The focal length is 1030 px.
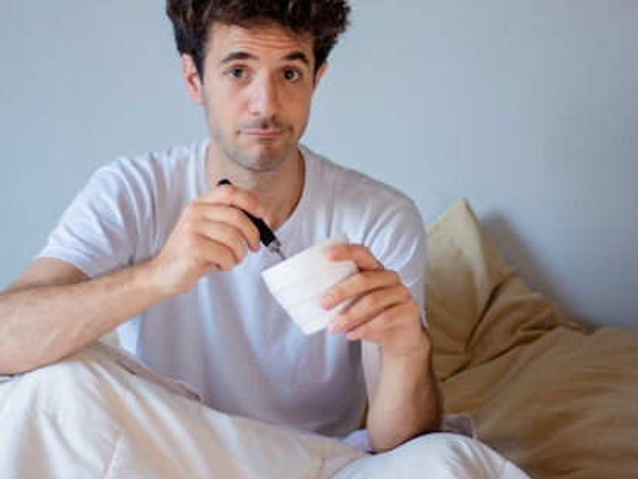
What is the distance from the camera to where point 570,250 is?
2175 millimetres

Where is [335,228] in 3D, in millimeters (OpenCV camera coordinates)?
(25, -17, 1604)

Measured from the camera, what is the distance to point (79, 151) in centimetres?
217

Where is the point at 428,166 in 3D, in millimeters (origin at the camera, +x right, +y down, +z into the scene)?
(231, -154, 2175)

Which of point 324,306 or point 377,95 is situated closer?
point 324,306

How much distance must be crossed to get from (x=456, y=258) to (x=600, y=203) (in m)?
0.33

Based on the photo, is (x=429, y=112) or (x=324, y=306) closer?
(x=324, y=306)

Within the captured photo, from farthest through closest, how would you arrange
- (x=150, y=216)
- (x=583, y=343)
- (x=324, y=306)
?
1. (x=583, y=343)
2. (x=150, y=216)
3. (x=324, y=306)

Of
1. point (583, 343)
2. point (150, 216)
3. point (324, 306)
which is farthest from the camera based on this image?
point (583, 343)

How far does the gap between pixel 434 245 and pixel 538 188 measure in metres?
0.25

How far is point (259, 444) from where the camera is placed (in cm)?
135

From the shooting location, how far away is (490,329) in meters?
2.07

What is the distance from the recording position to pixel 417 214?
5.39ft

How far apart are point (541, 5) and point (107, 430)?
4.25 feet

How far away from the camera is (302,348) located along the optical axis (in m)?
1.61

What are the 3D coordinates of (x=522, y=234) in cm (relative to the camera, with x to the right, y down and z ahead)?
(43, -1, 218)

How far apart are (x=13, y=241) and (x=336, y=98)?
0.75 m

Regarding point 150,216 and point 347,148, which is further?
point 347,148

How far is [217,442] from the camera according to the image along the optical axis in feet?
4.32

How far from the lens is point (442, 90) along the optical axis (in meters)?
2.13

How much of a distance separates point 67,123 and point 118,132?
0.11m

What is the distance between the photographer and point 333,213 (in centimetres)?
161

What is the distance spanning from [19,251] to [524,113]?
3.61 feet
